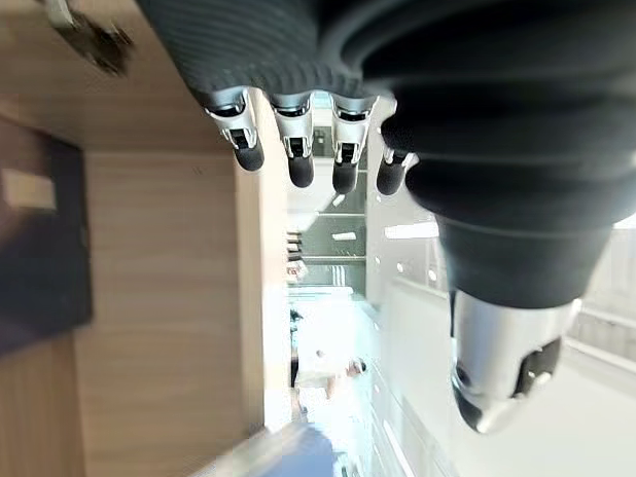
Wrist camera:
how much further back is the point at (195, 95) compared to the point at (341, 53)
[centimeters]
Roughly 3.5 cm.
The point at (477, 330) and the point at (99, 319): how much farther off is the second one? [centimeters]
I'd say 39.7 cm.
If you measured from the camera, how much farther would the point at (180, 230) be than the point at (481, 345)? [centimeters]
By about 40.8 cm.
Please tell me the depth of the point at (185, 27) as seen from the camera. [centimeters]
I'd say 6.6 cm.
